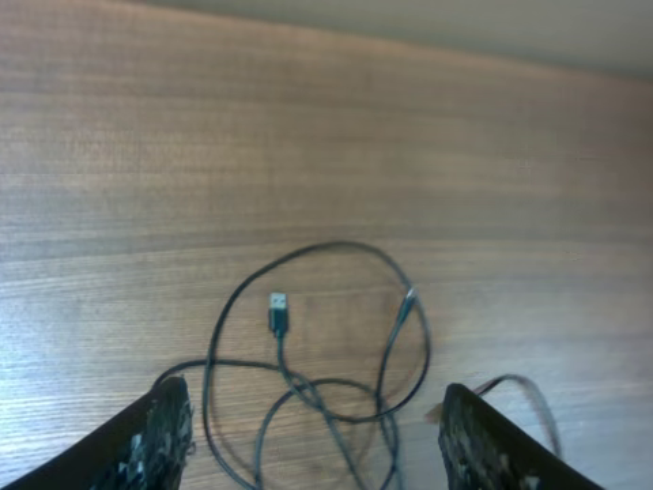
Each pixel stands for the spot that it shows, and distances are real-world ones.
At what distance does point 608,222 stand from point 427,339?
0.269 m

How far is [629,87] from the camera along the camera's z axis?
577 millimetres

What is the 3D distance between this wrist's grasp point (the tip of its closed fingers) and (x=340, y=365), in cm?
25.8

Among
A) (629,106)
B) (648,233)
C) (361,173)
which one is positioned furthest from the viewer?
(629,106)

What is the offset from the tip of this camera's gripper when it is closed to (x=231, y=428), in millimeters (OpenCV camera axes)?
(-65, 95, 214)

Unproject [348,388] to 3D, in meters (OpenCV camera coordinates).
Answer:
(0.017, 0.111, 0.341)

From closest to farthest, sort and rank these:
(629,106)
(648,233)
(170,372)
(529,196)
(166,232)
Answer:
(170,372) → (166,232) → (529,196) → (648,233) → (629,106)

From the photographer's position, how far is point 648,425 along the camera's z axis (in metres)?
0.406

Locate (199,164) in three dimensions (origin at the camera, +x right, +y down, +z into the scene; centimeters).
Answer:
(-10.7, -6.8, 37.1)

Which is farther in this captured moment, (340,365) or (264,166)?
(264,166)

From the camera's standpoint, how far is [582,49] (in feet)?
1.776

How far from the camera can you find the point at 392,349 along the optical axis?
1.188 feet

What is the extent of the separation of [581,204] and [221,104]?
0.391 metres

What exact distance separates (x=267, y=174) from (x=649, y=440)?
42.2cm

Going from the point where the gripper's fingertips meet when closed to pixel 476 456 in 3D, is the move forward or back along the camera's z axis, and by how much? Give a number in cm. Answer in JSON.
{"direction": "back", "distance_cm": 2.0}

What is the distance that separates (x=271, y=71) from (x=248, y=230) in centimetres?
16.8

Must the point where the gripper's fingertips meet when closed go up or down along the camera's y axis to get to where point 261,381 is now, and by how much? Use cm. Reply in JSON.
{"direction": "down", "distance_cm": 6.7}

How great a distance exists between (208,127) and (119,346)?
0.196 metres

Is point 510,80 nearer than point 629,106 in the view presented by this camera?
Yes

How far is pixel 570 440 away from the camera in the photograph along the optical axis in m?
0.379

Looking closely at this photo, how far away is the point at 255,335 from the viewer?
335 mm

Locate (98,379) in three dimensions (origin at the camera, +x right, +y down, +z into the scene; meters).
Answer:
(-0.155, 0.091, 0.296)

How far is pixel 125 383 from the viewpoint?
300mm

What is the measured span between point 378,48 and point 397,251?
23.2 centimetres

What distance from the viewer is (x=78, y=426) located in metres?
0.283

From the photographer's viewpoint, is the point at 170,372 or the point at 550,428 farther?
the point at 550,428

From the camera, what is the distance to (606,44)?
53.8 cm
